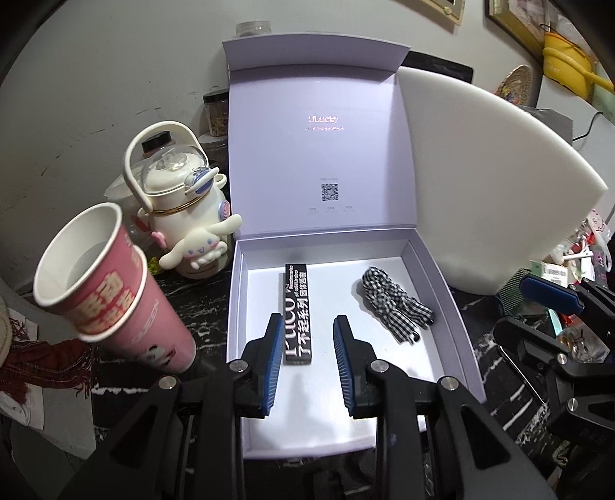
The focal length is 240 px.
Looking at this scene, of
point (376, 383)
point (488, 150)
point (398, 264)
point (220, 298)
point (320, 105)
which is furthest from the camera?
point (398, 264)

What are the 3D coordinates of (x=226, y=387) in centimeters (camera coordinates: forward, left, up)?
(6.7, 2.7, -4.2)

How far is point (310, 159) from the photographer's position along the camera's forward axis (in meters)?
0.250

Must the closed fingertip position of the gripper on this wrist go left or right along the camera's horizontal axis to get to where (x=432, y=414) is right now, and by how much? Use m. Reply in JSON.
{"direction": "right", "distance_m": 0.044}

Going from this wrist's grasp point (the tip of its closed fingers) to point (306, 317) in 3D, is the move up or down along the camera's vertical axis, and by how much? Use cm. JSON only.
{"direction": "down", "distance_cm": 2.5}

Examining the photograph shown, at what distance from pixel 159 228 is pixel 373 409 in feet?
0.801

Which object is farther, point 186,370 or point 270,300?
point 270,300

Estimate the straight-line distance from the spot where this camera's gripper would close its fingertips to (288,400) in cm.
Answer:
12.6

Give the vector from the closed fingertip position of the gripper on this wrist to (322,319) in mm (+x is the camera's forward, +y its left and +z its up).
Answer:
(128, -18, -32)

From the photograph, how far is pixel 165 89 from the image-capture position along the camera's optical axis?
0.286 metres

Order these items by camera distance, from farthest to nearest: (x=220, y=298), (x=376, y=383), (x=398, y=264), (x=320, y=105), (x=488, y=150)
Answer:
(x=398, y=264), (x=220, y=298), (x=320, y=105), (x=488, y=150), (x=376, y=383)

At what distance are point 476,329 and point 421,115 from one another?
0.932 feet

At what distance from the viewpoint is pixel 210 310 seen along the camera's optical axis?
267 mm

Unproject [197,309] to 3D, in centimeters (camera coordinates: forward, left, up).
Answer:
(26.8, 13.6, -6.1)

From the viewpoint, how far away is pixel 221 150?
13.81 inches

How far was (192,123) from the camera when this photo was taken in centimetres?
35.8

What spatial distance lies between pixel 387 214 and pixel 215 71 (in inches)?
15.06

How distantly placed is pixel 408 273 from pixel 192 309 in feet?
0.942

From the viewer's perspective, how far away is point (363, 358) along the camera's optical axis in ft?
0.278

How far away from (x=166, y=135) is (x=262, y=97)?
0.750ft

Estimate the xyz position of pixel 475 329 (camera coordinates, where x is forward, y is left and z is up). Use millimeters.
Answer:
(245, -224, -92)

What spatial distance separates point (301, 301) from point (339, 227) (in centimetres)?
9.4

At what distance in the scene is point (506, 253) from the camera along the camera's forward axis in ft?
0.731

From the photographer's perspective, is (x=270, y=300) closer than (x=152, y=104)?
Yes

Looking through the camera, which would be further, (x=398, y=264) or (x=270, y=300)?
(x=398, y=264)

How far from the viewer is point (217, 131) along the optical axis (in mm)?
351

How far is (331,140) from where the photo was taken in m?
0.248
